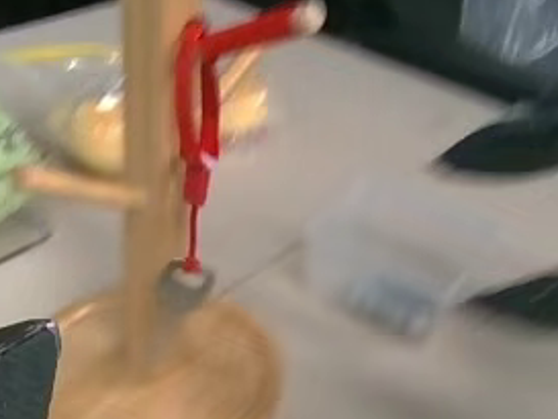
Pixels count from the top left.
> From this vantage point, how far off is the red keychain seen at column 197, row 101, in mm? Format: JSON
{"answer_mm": 315}
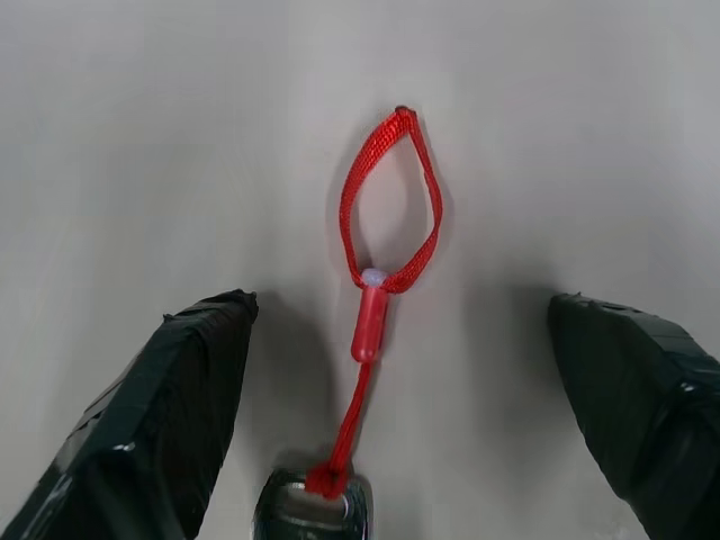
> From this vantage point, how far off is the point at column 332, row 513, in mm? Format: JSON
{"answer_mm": 94}
